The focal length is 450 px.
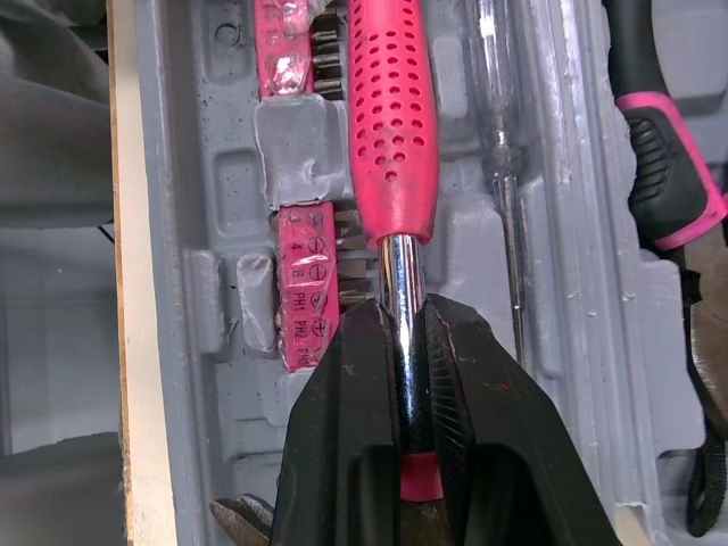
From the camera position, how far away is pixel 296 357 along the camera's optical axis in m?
0.123

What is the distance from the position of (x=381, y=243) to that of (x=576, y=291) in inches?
2.19

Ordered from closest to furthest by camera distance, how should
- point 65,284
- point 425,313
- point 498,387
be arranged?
1. point 498,387
2. point 425,313
3. point 65,284

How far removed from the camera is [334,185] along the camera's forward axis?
4.98 inches

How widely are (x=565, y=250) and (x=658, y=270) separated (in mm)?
27

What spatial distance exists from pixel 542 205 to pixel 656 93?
0.044 metres

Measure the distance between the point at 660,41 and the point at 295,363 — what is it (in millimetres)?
140

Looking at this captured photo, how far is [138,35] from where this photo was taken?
0.427ft

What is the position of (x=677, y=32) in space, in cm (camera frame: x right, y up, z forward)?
(9.1, 7.0, 12.8)

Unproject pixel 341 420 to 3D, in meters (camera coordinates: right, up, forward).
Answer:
(-0.003, -0.020, 0.061)

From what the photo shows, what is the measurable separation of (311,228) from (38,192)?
242 mm

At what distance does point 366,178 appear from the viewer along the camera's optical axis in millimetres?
109

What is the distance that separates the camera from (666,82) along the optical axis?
0.127m

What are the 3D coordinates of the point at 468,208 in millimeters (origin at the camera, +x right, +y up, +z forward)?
(29, 19, 127)

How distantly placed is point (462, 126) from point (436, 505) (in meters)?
0.100

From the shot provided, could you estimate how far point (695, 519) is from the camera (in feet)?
0.384

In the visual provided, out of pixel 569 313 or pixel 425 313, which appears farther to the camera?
pixel 569 313

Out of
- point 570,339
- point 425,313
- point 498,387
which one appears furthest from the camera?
point 570,339

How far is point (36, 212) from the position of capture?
28.2cm

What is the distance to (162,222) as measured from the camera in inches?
5.01

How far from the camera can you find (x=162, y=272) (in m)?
0.127

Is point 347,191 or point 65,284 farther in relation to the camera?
point 65,284
